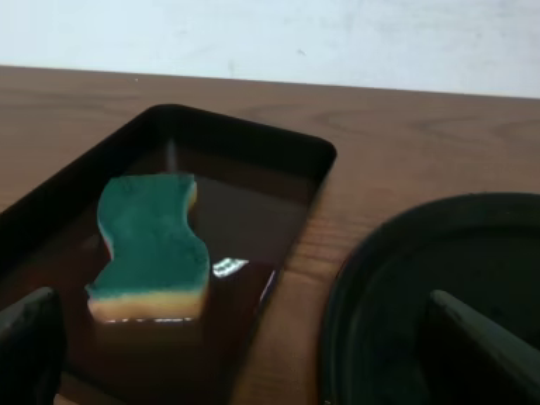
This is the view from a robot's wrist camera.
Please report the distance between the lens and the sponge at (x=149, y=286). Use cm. 27.0
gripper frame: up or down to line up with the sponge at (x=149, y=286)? down
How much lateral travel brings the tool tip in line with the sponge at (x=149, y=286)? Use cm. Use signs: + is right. -5.4
